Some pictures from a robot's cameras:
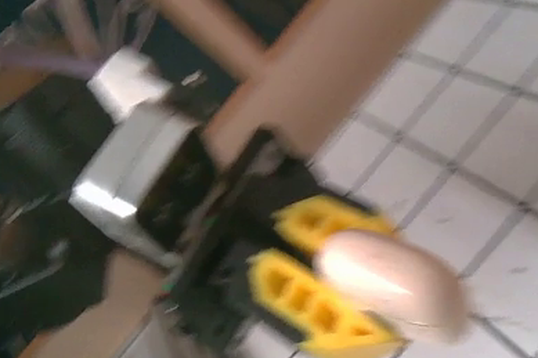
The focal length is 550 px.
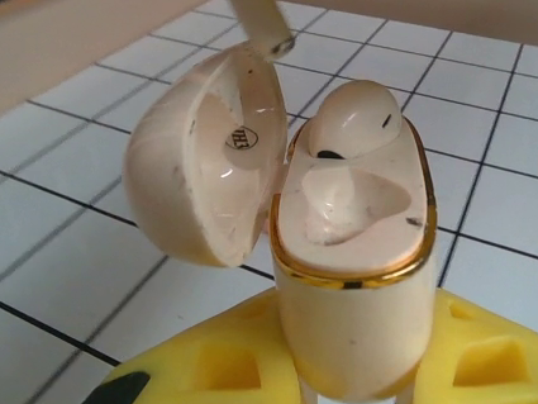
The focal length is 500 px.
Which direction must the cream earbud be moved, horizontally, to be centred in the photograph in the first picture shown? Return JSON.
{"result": "left"}
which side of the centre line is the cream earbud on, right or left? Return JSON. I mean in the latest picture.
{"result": "right"}
